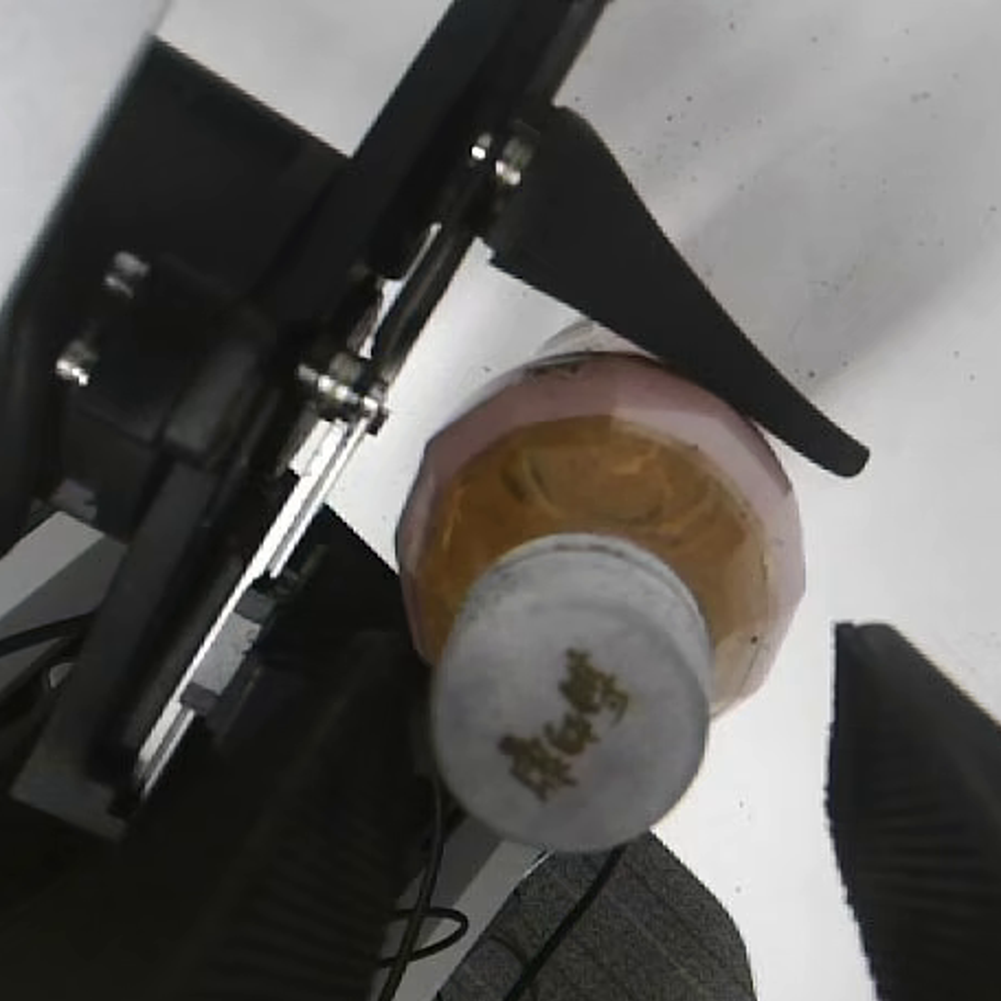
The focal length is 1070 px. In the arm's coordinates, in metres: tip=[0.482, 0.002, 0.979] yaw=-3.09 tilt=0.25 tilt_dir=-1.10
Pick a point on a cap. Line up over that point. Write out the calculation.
Cap: at (571, 692)
Going straight down, the gripper lands at: (623, 711)
Error right in the image ≈ -0.004 m
Error up in the image ≈ 0.007 m
Image right, in the arm's axes = (cos(yaw), sin(yaw)) = (cos(-3.09), sin(-3.09)) = (-0.999, -0.052)
Image up, in the arm's axes = (-sin(yaw), cos(yaw)) = (0.052, -0.999)
Move = error right × image right + error up × image up = -0.004 × (-0.999, -0.052) + 0.007 × (0.052, -0.999) = (0.004, -0.007) m
Goal = tip + move = (0.482, 0.002) + (0.004, -0.007) = (0.486, -0.005) m
Length of the move = √(0.004² + (-0.007)²) = 0.008 m
Already lined up (within 0.02 m)? 0.008 < 0.02, so yes
